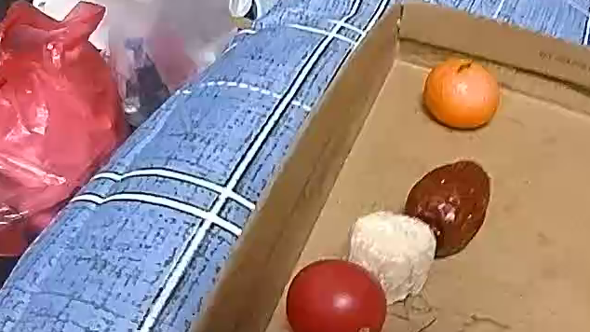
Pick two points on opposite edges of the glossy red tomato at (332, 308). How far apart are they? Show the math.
Real span ≈ 2.9 cm
Edge pixels: (286, 308), (385, 308)
Span in the image = 385 − 286 = 99 px
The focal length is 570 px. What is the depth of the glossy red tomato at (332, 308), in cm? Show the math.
Depth = focal length × real span / span in the image = 570 × 2.9 / 99 = 16.7 cm
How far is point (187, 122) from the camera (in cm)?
23.4
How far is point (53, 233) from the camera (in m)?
0.187
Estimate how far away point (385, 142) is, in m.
0.256
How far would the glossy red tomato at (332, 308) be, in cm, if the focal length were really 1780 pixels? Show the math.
Depth = focal length × real span / span in the image = 1780 × 2.9 / 99 = 52.1 cm
